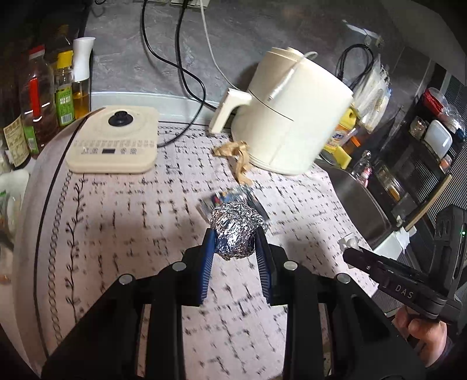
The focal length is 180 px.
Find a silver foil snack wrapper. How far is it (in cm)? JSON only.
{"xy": [234, 221], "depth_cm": 12.7}
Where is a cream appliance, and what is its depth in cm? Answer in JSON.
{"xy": [292, 104], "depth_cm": 29.0}
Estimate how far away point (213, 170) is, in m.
0.346
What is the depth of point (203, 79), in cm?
41.4
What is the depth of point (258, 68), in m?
0.344
